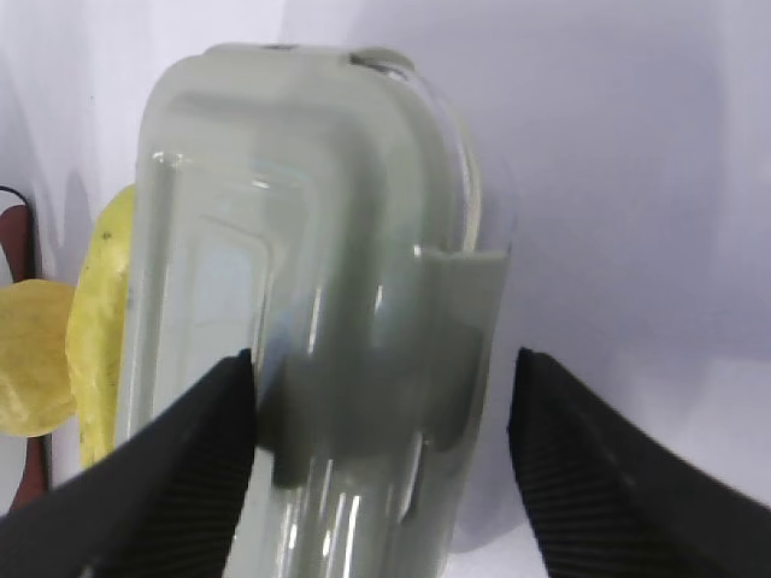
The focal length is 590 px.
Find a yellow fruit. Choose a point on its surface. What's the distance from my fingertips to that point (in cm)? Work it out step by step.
Where the fingertips would meet: pixel (382, 390), depth ≈ 12.1 cm
Yellow fruit: pixel (36, 397), depth ≈ 27.0 cm
Ahead = object depth − fingertip depth = 27.0 − 12.1 = 14.9 cm
Right of the fingertips ≈ -15.8 cm
Down from the fingertips ≈ 3.4 cm
Total distance = √(ahead² + right² + down²) = √(14.9² + (-15.8)² + 3.4²) = 22.0 cm
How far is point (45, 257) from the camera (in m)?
0.357
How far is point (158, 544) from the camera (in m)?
0.071
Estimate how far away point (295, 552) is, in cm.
11.1
